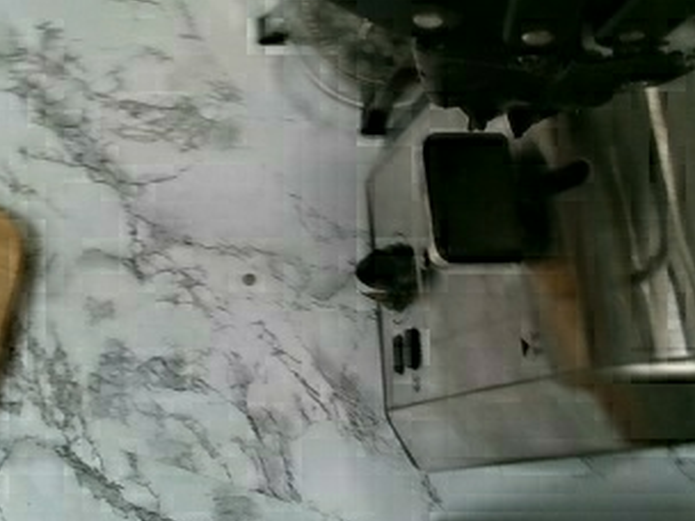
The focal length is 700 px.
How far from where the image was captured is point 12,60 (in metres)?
0.326

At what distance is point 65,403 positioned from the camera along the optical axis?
11.61 inches

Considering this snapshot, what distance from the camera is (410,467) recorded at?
0.329 metres

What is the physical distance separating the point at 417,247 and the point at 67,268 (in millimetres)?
151

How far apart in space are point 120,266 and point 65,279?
0.074 feet

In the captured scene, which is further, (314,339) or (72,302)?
(314,339)

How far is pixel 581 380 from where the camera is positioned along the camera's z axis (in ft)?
0.626

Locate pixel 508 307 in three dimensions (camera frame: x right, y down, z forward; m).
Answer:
(0.049, 0.014, 0.212)

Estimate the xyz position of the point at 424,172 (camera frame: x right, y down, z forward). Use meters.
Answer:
(0.021, -0.024, 0.191)

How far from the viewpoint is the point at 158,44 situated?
348 millimetres

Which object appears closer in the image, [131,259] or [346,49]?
[131,259]

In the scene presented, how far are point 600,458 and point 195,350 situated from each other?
21.1 cm

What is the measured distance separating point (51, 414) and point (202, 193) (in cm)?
11.5

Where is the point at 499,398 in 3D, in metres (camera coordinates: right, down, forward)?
(0.048, 0.043, 0.220)

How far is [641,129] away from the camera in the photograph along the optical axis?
0.608ft

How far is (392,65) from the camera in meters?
0.335

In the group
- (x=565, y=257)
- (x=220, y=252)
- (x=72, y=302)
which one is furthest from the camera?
(x=220, y=252)

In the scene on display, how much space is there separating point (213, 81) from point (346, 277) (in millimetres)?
117

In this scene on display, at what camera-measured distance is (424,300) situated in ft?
0.881

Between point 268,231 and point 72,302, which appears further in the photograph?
point 268,231

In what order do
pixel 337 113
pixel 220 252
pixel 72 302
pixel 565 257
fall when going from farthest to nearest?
pixel 337 113, pixel 220 252, pixel 72 302, pixel 565 257

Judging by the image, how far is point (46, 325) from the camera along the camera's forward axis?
300mm

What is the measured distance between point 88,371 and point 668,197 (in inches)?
9.21
